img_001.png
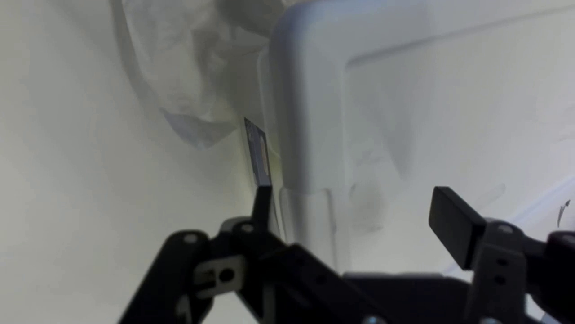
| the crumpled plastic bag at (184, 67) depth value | 21.1 cm. |
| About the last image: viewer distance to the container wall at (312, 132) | 13.4 cm. |
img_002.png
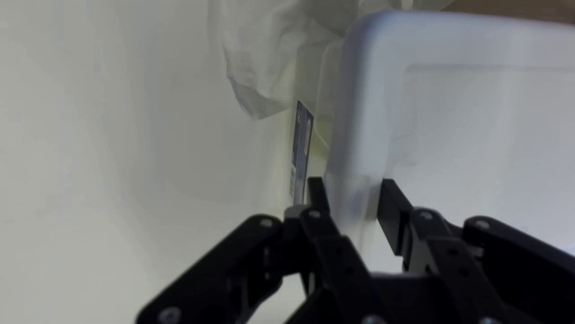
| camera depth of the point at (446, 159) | 17.4 cm. |
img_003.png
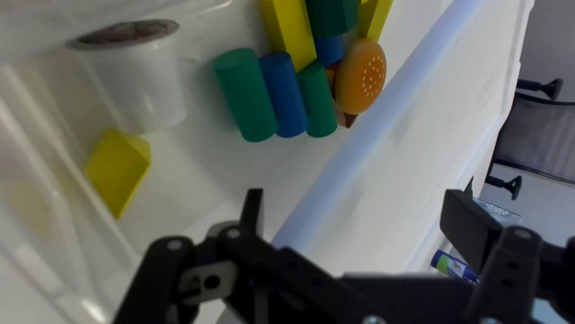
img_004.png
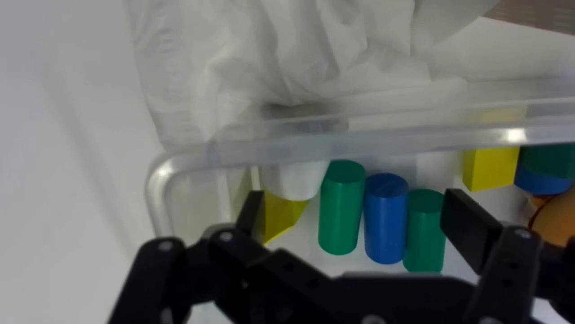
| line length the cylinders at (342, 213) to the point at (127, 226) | 16.5 cm. |
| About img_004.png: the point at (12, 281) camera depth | 27.8 cm. |
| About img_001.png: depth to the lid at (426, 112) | 19.0 cm. |
